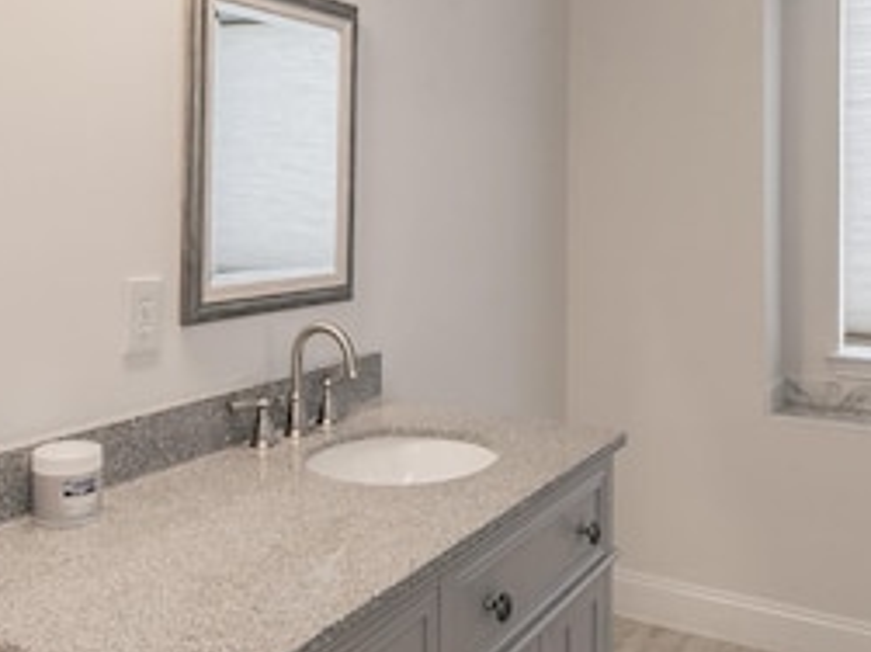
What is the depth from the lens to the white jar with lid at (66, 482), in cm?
136.3
